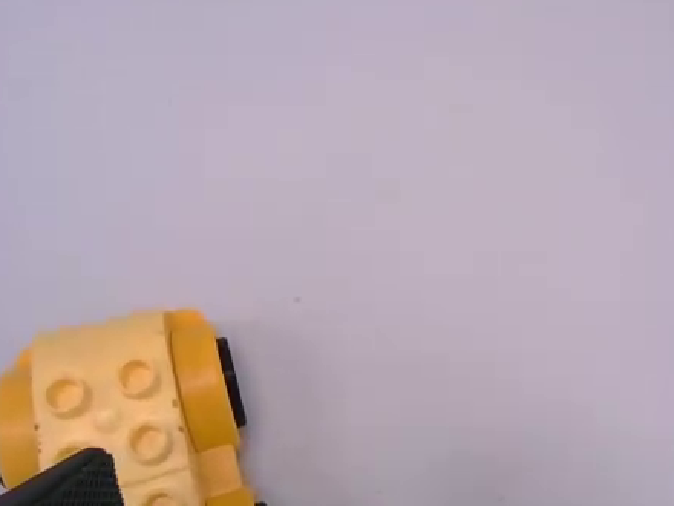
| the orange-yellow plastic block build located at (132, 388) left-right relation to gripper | left |
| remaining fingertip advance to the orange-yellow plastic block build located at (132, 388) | 45 millimetres |
